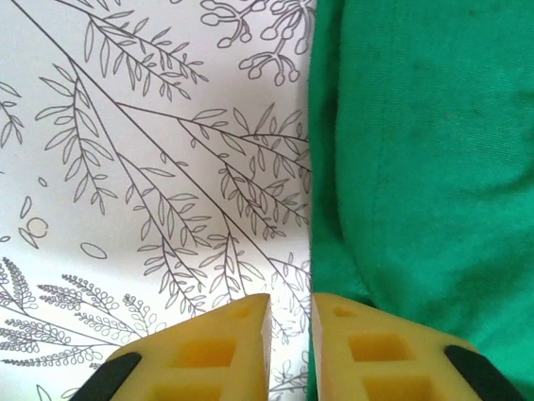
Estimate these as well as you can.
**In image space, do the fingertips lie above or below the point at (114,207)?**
below

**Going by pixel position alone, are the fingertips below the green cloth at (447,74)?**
yes

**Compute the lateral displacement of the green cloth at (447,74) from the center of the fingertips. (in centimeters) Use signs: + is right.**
4.3

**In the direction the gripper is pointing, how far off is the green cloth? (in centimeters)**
3.4

